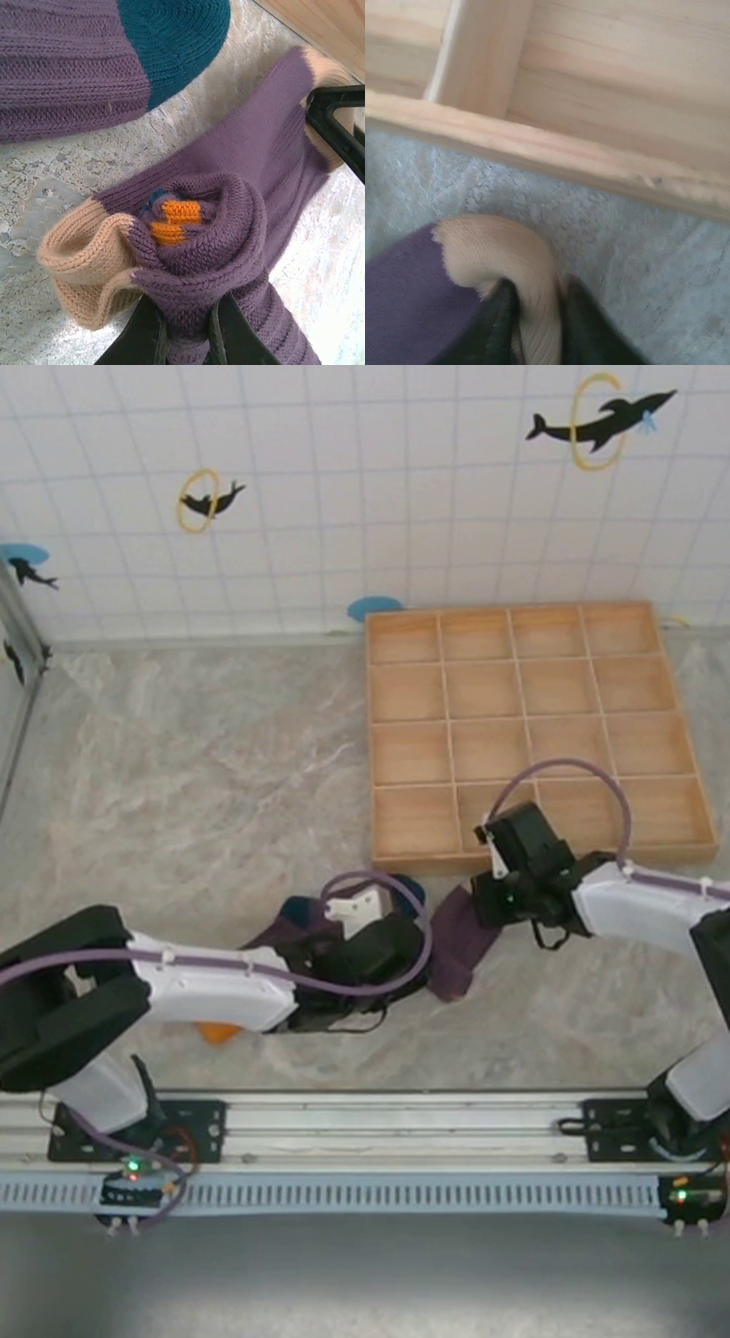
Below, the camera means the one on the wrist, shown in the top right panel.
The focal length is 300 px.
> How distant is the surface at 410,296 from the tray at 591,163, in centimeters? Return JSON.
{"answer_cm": 8.2}
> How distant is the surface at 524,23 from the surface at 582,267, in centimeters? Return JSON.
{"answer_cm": 8.9}
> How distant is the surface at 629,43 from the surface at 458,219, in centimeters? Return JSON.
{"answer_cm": 8.5}
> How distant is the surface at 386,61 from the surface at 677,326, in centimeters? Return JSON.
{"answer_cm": 14.6}
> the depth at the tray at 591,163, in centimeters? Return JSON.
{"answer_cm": 5.6}
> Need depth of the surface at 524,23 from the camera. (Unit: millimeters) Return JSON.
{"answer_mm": 106}
